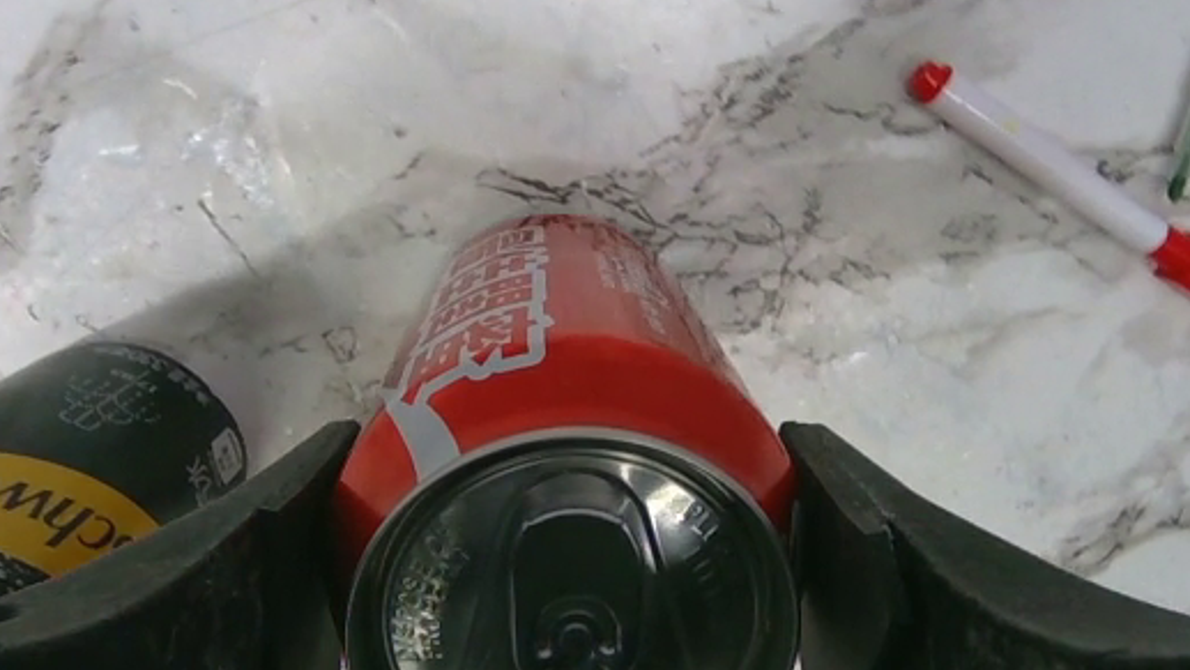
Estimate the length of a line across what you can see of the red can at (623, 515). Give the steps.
True span ≈ 5.9 cm
Opposite edges: (337, 525), (790, 510)
Apparent span = √((790 − 337)² + (525 − 510)²) = 453 px
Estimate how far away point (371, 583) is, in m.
0.084
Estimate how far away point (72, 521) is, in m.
0.148
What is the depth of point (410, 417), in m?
0.113
